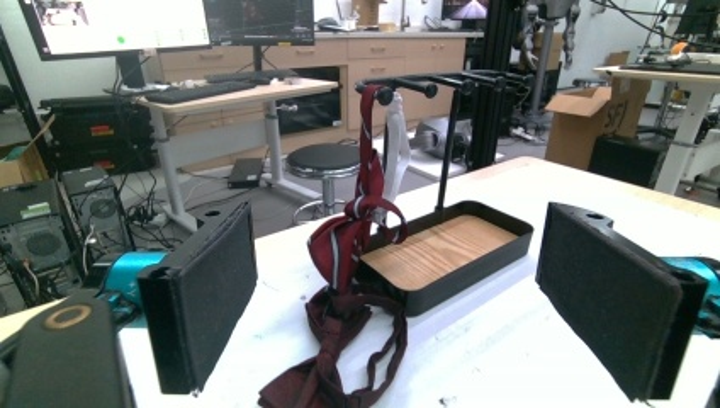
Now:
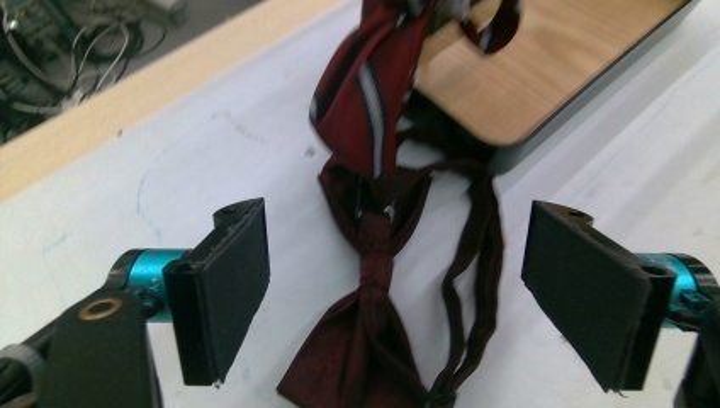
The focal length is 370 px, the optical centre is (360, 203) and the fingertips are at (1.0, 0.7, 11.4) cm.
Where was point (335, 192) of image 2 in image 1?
[314, 312]
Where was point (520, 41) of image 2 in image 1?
[433, 253]
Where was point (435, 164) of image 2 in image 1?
[370, 297]
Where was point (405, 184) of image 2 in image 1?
[352, 303]
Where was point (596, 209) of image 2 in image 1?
[469, 338]
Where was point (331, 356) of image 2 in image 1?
[294, 383]
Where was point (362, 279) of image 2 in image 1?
[320, 351]
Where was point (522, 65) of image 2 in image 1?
[432, 264]
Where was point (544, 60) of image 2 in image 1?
[445, 263]
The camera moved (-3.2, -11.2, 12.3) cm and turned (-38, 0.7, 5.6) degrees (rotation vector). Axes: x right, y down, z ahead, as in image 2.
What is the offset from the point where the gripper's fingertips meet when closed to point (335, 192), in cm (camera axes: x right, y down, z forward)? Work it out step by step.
Same point in image 1: (314, 312)
Lens distortion: small
Without the rotation = (314, 312) rotated by (38, -0.7, -5.6) degrees = (306, 62)
Disparity in y = 62 - 192 = -130 px
Pixels from centre = 62 - 203 = -141 px
Depth = (focal length · move down - pixels from centre · move ahead) / disparity = (370 · (-11.2) - (-141) · 12.3) / (-130) = (-4144 - (-1734.3)) / (-130) = -2409.7 / (-130) = 18.5 cm
Right of the camera = (x - centre x) · depth / focal length = (335 - 360) · 18.5 / 370 = -1.2 cm
Down from the camera = (y - centre y) · depth / focal length = (192 - 203) · 18.5 / 370 = -0.6 cm
From the fingertips = (right, down, depth) - fingertips = (-1.2, -0.6, 18.5) - (1.0, 0.7, 11.4) = (-2.2, -1.3, 7.1) cm
Is that point where the fingertips would close? no
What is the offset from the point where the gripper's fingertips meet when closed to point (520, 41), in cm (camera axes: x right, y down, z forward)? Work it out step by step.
Same point in image 1: (433, 253)
Lens distortion: small
Without the rotation = (433, 253) rotated by (38, -0.7, -5.6) degrees = (431, -22)
Disparity in x = 431 - 520 = -89 px
Pixels from centre = 431 - 360 = 71 px
Depth = (focal length · move right - pixels from centre · move ahead) / disparity = (370 · (-3.2) - 71 · 12.3) / (-89) = (-1184 - 873.3) / (-89) = -2057.3 / (-89) = 23.1 cm
Right of the camera = (x - centre x) · depth / focal length = (520 - 360) · 23.1 / 370 = 10.0 cm
Down from the camera = (y - centre y) · depth / focal length = (41 - 203) · 23.1 / 370 = -10.1 cm
From the fingertips = (right, down, depth) - fingertips = (10.0, -10.1, 23.1) - (1.0, 0.7, 11.4) = (9.0, -10.8, 11.7) cm
Is that point where the fingertips would close? no
